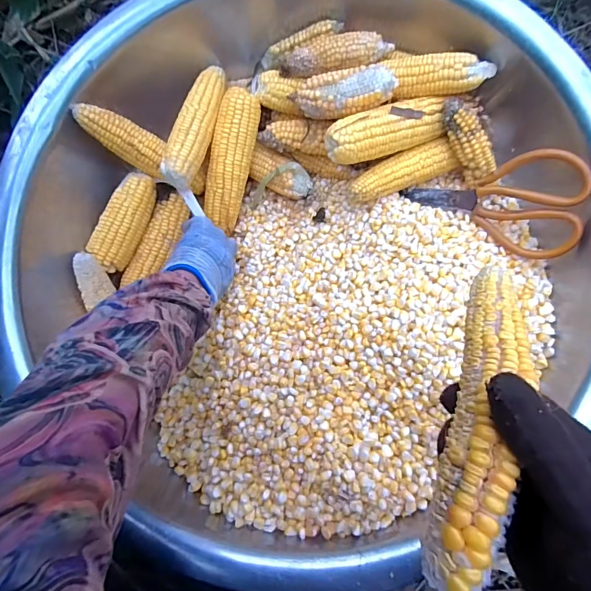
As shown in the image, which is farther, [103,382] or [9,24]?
[9,24]

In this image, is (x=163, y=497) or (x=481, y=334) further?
(x=163, y=497)

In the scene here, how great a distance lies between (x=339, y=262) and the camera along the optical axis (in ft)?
1.529

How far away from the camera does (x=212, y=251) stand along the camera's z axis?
444 mm

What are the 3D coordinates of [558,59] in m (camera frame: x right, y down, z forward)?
(0.266, -0.238, 0.371)

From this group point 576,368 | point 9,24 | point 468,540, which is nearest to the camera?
point 468,540

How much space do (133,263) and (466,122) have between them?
0.444 metres

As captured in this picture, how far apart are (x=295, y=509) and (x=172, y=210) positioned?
1.238 ft

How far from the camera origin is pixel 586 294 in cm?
38.1

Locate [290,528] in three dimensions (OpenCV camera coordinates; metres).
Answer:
(-0.003, 0.220, 0.393)

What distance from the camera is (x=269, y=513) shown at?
39.8 cm

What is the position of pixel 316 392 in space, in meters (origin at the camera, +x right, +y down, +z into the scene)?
(0.023, 0.098, 0.414)

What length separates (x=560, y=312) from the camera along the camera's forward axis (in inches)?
16.37

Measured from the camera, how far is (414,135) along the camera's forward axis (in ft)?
1.458

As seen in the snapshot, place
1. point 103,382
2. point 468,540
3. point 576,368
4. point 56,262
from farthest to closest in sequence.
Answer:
point 56,262 > point 576,368 > point 103,382 > point 468,540

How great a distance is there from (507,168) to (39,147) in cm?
51.9

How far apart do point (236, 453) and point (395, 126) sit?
39.1 cm

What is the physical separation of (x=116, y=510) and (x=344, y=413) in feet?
0.724

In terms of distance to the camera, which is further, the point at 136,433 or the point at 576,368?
the point at 576,368

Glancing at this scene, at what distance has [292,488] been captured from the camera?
0.398m

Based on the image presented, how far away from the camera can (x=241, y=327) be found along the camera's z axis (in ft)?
1.480

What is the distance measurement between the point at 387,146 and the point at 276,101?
0.167 m

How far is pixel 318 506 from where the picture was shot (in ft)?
1.279
